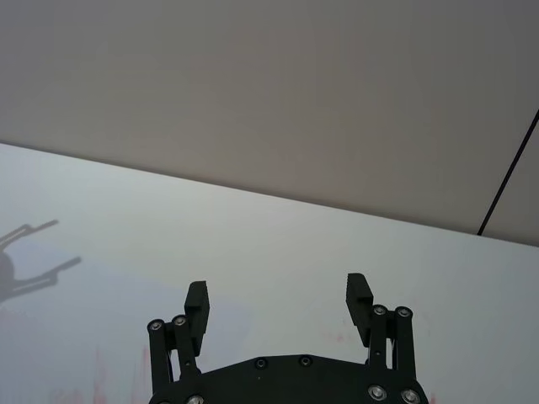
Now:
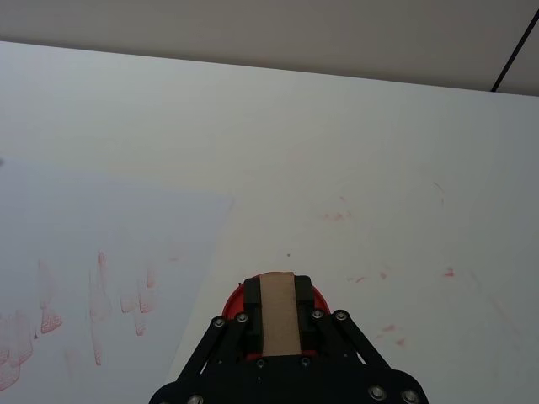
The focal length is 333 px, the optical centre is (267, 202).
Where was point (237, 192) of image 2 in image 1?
[258, 305]
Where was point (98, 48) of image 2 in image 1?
[162, 172]
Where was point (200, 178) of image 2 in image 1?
[229, 290]
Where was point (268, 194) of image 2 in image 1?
[283, 309]
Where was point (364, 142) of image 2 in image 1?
[366, 271]
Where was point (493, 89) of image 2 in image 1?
[479, 233]
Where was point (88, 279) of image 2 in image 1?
[133, 368]
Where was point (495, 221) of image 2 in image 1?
[475, 354]
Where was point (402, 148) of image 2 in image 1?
[398, 279]
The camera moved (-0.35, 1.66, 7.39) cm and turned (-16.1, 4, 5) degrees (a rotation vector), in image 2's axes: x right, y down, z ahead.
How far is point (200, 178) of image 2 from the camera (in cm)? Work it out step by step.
Match in image 1: (229, 290)
Lens distortion: small
With the camera's turn undone = (229, 290) rotated by (16.1, -4, -5) degrees = (210, 199)
Shift in y = 199 - 178 = 21 px
Pixels from centre = 199 - 202 = -3 px
Depth = (focal length * move down - pixels from centre * move ahead) / shift = (333 * 1.66 - (-3) * 7.39) / 21 = (552.78 - (-22.17)) / 21 = 574.95 / 21 = 27.4 cm
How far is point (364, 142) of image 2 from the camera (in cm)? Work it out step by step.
Match in image 1: (366, 271)
Lens distortion: small
With the camera's turn undone = (366, 271) rotated by (16.1, -4, -5) degrees = (341, 169)
Shift in y = 169 - 142 = 27 px
Pixels from centre = 169 - 202 = -33 px
Depth = (focal length * move down - pixels from centre * move ahead) / shift = (333 * 1.66 - (-33) * 7.39) / 27 = (552.78 - (-243.87)) / 27 = 796.65 / 27 = 29.5 cm
